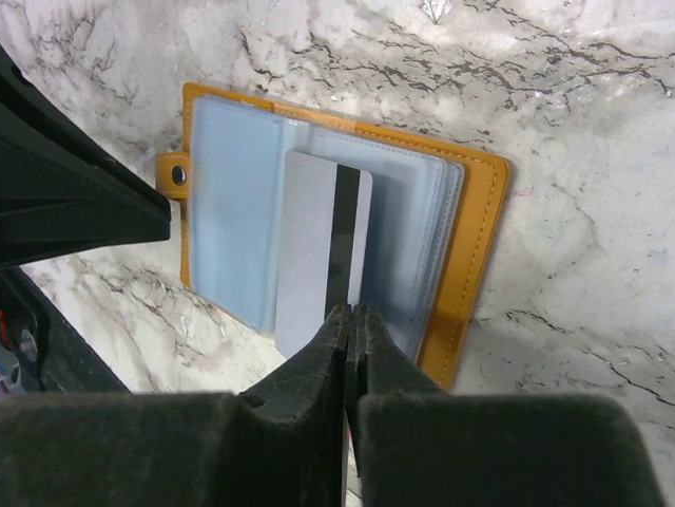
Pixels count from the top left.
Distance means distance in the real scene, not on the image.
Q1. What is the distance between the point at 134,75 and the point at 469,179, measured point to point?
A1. 204 millimeters

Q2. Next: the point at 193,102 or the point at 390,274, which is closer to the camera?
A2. The point at 390,274 is in front.

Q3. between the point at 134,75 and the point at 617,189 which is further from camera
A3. The point at 134,75 is further away.

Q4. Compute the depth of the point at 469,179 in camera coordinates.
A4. 140 millimeters from the camera.

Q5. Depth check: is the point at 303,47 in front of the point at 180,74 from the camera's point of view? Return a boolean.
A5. true

